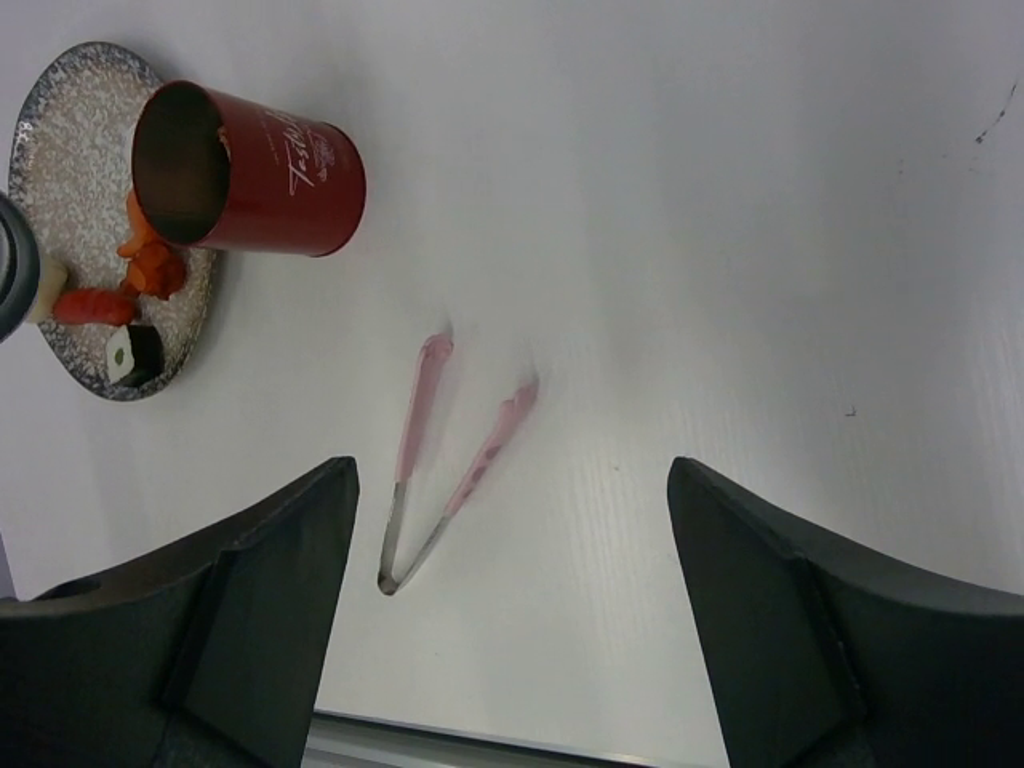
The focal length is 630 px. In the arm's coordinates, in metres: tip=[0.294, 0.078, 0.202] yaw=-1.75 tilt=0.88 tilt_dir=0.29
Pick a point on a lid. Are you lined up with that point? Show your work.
Lid: pixel (20, 252)
Going straight down, the gripper lands at: (696, 390)
Offset right in the image ≈ -0.263 m
Offset up in the image ≈ 0.070 m
Image right, in the arm's axes = (cos(yaw), sin(yaw)) = (cos(-1.75), sin(-1.75)) = (-0.178, -0.984)
Image up, in the arm's axes = (-sin(yaw), cos(yaw)) = (0.984, -0.178)
Move = offset right * image right + offset up * image up = -0.263 * (-0.178, -0.984) + 0.070 * (0.984, -0.178) = (0.116, 0.246) m
Goal = tip + move = (0.294, 0.078) + (0.116, 0.246) = (0.410, 0.324) m
Distance to move = sqrt(0.116^2 + 0.246^2) = 0.272 m
Lined up (within 0.02 m)? 0.272 >= 0.02, so no
